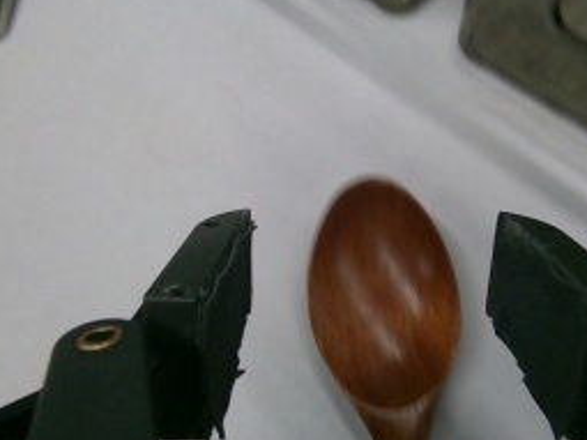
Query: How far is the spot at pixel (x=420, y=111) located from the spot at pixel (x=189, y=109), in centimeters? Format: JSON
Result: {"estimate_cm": 8.8}
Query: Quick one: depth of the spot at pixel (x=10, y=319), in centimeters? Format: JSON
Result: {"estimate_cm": 16.4}
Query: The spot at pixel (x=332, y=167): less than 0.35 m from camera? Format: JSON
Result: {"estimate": true}
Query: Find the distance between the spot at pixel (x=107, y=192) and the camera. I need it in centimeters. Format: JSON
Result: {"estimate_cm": 18.2}
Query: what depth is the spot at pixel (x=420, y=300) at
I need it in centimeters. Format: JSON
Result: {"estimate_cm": 13.1}
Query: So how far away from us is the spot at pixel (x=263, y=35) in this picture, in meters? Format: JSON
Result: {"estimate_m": 0.209}
